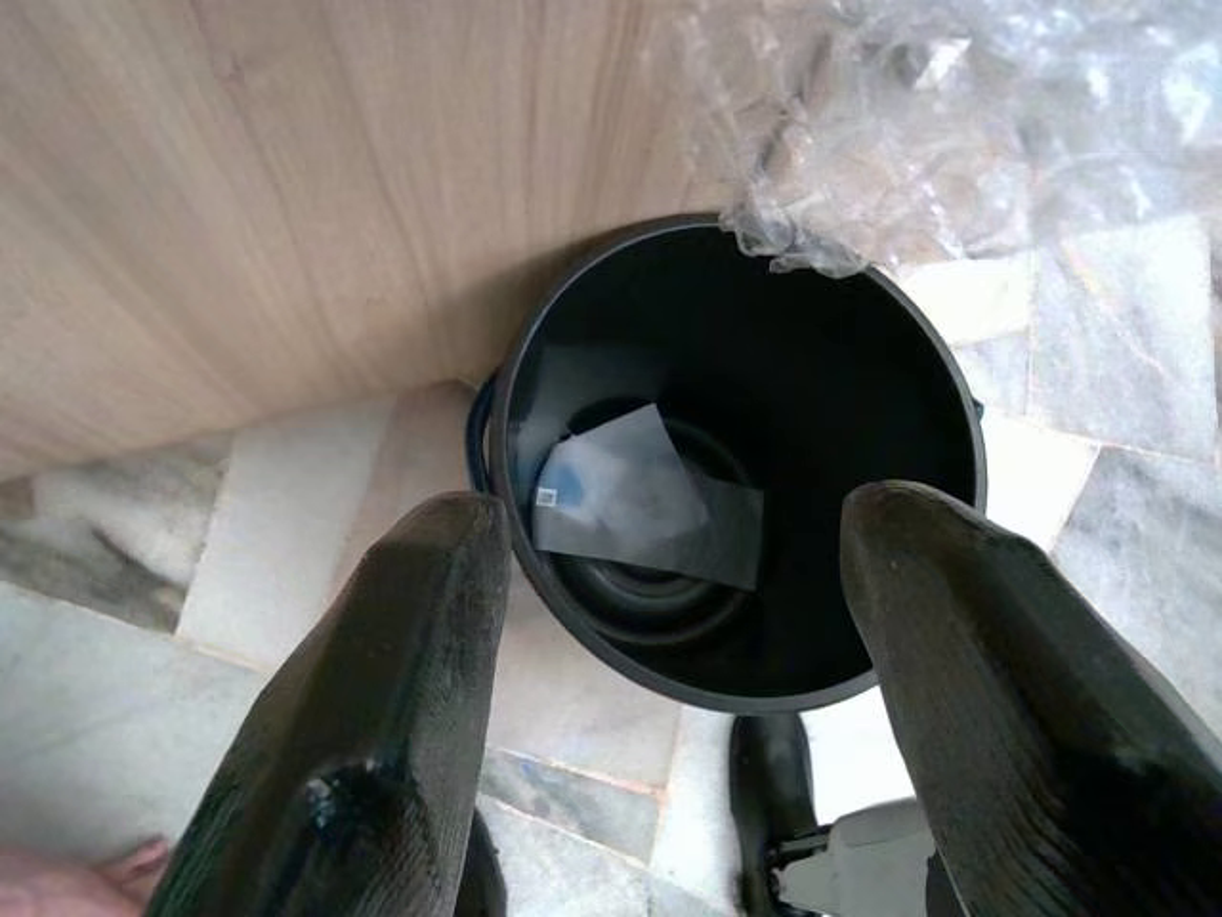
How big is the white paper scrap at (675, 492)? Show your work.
Physical span: about 20.1 cm
Opposite edges: (543, 467), (762, 509)
Span in pixels = sqrt((762 - 543)^2 + (509 - 467)^2) = 223 px
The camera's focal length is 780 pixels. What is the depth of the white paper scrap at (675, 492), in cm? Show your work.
Distance from the camera = focal length * physical span / span in pixels = 780 * 20.1 / 223 = 70.3 cm
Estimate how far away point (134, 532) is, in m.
0.652
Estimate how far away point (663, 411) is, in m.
0.704
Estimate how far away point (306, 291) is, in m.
0.430
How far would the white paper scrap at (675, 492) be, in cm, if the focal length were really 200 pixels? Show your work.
Distance from the camera = focal length * physical span / span in pixels = 200 * 20.1 / 223 = 18.0 cm
